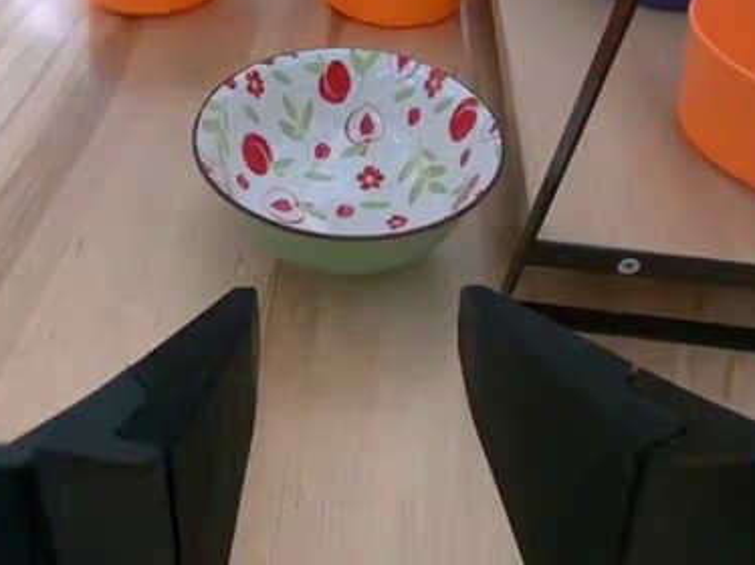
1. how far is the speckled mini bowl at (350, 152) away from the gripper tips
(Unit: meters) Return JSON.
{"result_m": 0.203}
